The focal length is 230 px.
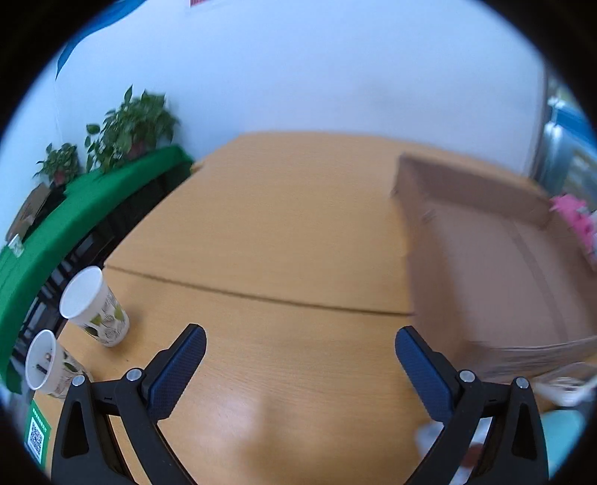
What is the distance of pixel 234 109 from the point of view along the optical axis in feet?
2.570

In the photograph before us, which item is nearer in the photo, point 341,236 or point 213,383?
point 213,383

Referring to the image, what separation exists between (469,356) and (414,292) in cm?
12.7

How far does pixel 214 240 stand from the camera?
329 millimetres

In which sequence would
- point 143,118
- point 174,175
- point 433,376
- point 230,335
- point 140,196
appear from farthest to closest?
point 174,175 > point 140,196 > point 143,118 > point 230,335 > point 433,376

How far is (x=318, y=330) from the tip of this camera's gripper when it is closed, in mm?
100

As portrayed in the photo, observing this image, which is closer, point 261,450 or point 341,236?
point 261,450

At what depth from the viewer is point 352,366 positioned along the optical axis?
0.192m

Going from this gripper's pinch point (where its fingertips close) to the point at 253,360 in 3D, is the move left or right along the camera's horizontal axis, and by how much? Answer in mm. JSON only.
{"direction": "left", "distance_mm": 45}

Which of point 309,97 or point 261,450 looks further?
point 309,97

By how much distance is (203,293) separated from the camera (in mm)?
259

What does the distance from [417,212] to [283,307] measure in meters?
0.208

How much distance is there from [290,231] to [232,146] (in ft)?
1.824

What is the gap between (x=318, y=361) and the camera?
199 millimetres

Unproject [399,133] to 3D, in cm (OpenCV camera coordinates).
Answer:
(38.7, -48.9, 74.3)

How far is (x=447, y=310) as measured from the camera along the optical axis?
0.155 meters

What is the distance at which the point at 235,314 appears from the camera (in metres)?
0.238

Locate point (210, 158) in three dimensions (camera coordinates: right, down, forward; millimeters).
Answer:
(-283, -313, 634)

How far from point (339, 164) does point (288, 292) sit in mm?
403

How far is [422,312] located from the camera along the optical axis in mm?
207

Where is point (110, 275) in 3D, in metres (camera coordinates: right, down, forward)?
(-0.312, 0.028, 0.281)

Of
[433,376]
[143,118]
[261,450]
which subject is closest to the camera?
[433,376]

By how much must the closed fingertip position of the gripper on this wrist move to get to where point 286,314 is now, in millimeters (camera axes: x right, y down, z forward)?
(-14, 24, 106)

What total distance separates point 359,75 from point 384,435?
952 mm

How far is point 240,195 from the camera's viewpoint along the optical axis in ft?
1.403

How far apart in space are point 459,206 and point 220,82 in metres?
0.954

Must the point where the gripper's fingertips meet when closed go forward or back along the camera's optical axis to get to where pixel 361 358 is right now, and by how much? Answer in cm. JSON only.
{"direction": "forward", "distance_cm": 6.7}
